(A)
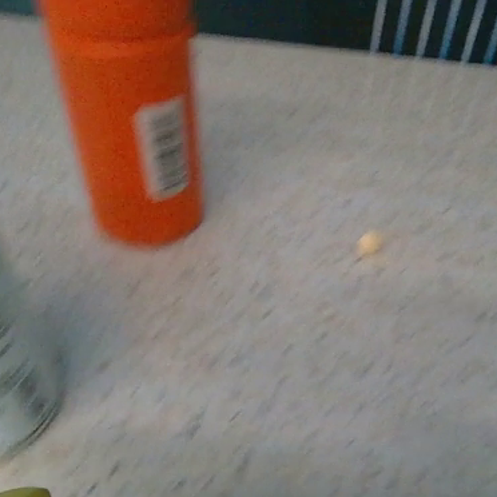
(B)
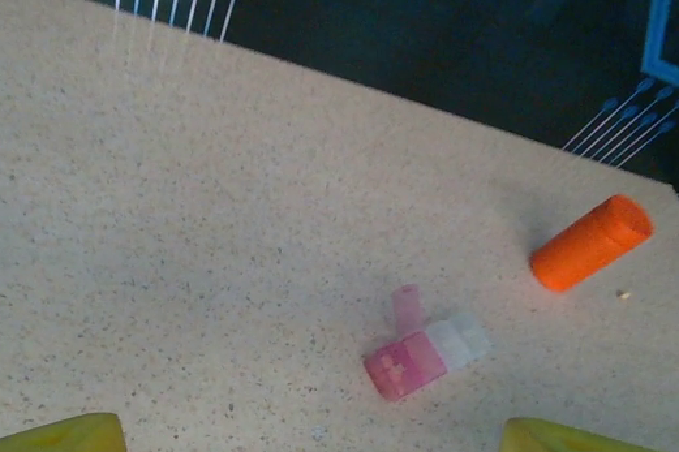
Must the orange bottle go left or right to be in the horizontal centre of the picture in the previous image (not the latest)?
right
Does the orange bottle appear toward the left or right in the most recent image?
right
